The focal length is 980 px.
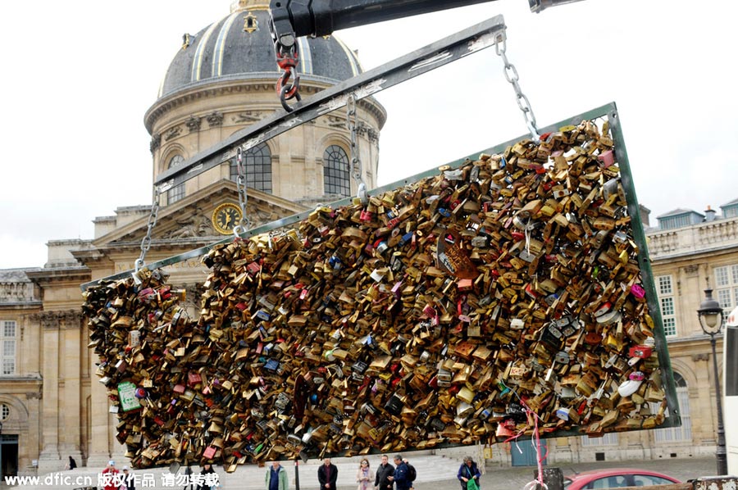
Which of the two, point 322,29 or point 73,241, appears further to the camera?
point 73,241

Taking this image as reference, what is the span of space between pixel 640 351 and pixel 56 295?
5123 cm

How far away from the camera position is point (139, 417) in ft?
18.4

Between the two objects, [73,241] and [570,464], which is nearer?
[570,464]

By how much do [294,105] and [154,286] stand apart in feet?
4.80

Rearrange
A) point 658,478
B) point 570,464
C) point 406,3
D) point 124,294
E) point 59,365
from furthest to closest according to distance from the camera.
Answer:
point 59,365, point 570,464, point 658,478, point 124,294, point 406,3

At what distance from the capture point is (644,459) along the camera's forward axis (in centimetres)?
4309

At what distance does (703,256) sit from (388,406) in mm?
41505

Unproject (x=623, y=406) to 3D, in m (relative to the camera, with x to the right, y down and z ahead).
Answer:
(1.02, 0.64, 3.92)

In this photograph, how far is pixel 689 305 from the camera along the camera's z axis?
1725 inches

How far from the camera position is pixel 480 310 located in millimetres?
4293

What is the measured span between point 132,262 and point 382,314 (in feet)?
138

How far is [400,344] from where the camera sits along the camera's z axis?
458 centimetres

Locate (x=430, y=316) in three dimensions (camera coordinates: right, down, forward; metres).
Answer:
(0.28, 0.32, 4.43)

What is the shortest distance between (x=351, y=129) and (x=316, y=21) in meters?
0.57

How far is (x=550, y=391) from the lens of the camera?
13.4ft

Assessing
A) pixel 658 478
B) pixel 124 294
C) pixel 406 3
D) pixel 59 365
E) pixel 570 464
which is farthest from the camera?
pixel 59 365

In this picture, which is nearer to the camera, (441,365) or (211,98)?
(441,365)

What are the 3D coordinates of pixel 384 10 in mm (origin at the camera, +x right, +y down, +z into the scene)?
(64, -999, 4164)

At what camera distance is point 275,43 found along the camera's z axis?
15.1 ft

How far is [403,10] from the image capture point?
4.14m

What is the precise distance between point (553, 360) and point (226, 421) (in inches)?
77.1

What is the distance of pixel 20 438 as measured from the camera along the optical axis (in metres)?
51.6
